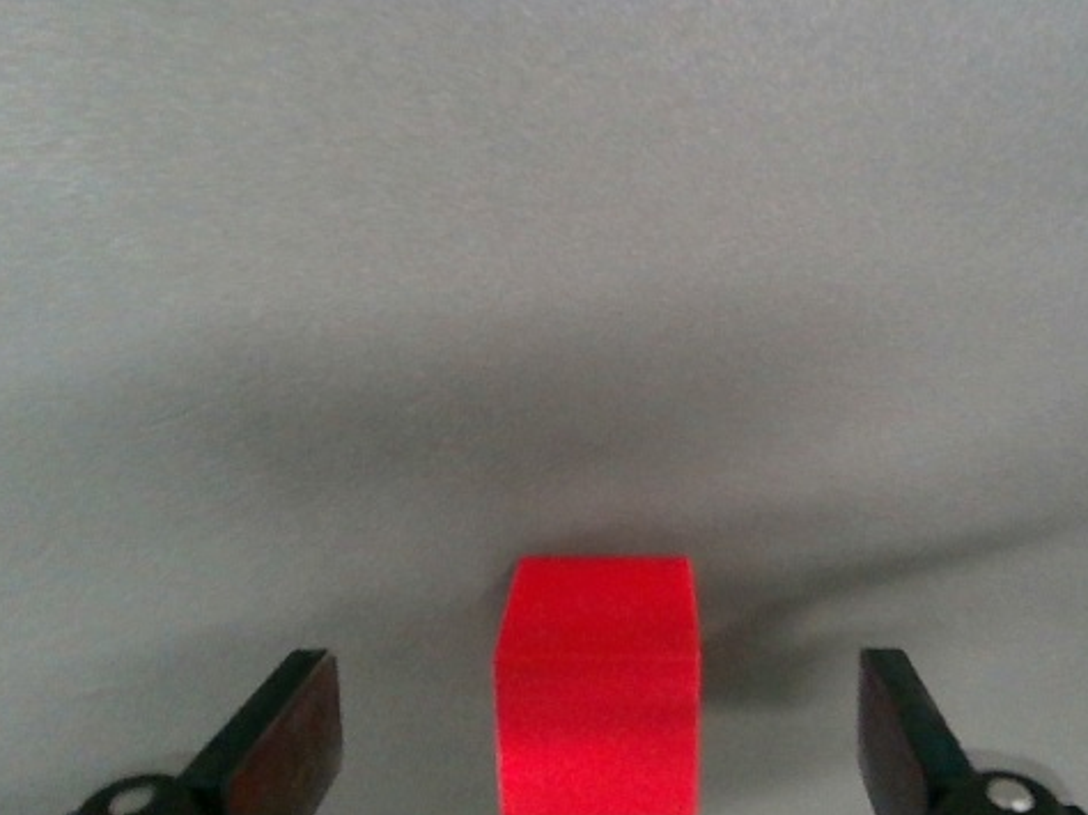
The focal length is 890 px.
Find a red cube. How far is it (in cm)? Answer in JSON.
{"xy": [600, 687], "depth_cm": 14.2}
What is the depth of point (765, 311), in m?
0.168
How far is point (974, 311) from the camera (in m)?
0.169
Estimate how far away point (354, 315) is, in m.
0.167
